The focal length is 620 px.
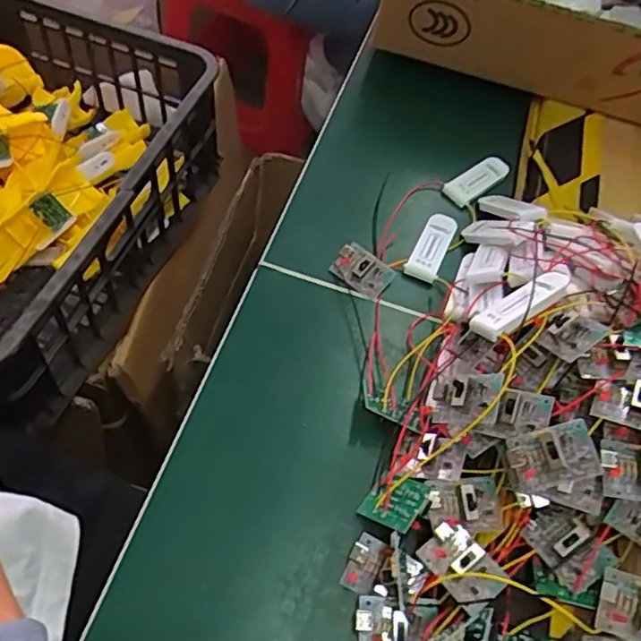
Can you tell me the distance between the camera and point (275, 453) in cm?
34.1

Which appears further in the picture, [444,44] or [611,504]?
[444,44]

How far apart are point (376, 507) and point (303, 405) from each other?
0.256ft

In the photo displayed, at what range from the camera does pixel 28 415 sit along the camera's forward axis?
1.732 feet

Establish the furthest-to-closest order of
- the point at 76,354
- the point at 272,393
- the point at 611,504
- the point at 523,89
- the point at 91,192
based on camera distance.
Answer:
1. the point at 91,192
2. the point at 76,354
3. the point at 523,89
4. the point at 272,393
5. the point at 611,504

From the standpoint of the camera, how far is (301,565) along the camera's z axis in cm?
30.1

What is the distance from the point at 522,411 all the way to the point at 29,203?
503 mm

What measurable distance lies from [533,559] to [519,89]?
35.2 centimetres

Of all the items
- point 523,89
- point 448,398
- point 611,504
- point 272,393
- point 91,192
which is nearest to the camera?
point 611,504

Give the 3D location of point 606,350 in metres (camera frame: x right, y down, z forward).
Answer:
(0.134, 0.014, 0.292)

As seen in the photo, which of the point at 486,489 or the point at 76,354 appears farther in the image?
the point at 76,354

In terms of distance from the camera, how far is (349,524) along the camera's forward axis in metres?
0.311

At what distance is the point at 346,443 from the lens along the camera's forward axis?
342 millimetres

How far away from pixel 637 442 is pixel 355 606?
0.146 metres

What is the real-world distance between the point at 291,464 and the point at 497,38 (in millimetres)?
330

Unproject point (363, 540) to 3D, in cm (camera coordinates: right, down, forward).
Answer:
(2.1, 10.5, 29.8)

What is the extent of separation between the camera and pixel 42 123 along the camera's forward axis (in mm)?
650

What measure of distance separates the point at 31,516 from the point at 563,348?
34.2cm

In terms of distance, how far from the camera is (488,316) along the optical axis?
0.326 m

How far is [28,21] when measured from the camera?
67.5 cm

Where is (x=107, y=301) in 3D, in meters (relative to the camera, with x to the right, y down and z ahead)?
(-0.208, -0.019, 0.609)

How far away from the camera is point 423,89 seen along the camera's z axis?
51.8cm

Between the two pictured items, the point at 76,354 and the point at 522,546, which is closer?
the point at 522,546
